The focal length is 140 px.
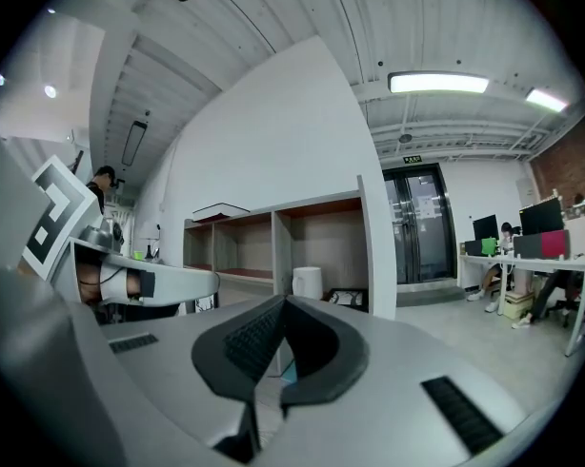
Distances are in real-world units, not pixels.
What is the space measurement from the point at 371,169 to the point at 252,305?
19.97 inches

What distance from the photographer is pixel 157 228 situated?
116.4cm

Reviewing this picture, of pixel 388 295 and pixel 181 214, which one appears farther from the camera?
pixel 181 214

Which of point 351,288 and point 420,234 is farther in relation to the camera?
point 420,234

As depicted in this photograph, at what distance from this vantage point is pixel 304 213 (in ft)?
1.51

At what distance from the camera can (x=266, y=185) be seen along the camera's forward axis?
1.974ft

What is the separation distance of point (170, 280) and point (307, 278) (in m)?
0.32

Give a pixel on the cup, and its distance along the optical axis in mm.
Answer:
[307,282], 367 mm

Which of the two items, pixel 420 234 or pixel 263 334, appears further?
pixel 420 234

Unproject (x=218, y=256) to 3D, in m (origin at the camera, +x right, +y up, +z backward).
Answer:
(-0.310, -0.098, -0.562)

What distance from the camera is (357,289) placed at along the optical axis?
1.356 ft

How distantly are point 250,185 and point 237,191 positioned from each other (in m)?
0.09

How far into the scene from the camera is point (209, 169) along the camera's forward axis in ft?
2.80

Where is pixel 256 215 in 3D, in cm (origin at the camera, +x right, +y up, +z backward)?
(-11.8, 6.0, -46.4)

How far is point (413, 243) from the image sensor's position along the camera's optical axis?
2.30 m

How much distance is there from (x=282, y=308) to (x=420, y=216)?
3.33m

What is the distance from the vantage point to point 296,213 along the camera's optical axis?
457 mm

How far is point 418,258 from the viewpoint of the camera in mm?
2227
